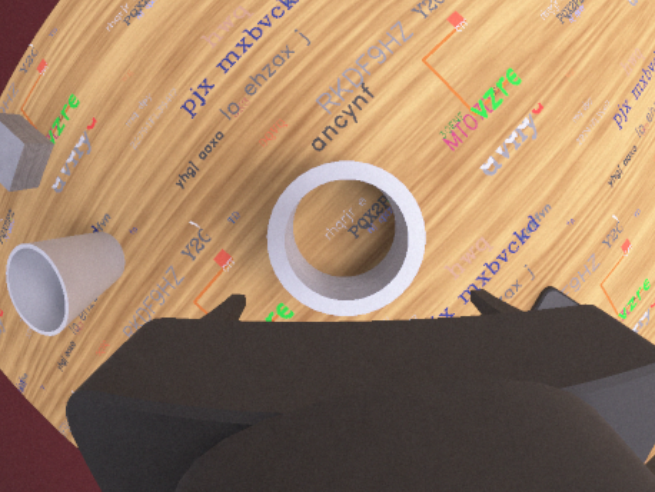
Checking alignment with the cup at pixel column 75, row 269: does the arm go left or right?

Left, no doubt.

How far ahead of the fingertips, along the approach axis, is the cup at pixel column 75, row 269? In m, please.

Close to 0.050 meters.

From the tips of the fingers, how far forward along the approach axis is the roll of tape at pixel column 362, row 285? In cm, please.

Around 9.9 centimeters forward.

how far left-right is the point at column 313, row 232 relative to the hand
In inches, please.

Estimate: 1.0 inches to the left.

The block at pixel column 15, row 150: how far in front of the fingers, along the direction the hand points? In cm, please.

8.5 centimeters more.

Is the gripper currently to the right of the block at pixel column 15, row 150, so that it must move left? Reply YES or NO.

YES

